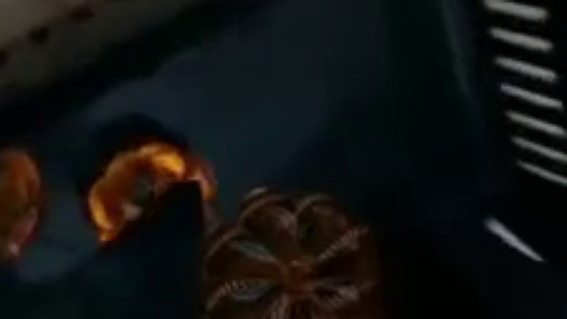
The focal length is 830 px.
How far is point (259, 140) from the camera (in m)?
0.158
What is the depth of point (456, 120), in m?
0.177
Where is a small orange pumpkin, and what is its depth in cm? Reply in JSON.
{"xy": [132, 178], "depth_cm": 14.4}
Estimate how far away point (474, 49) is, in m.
0.170
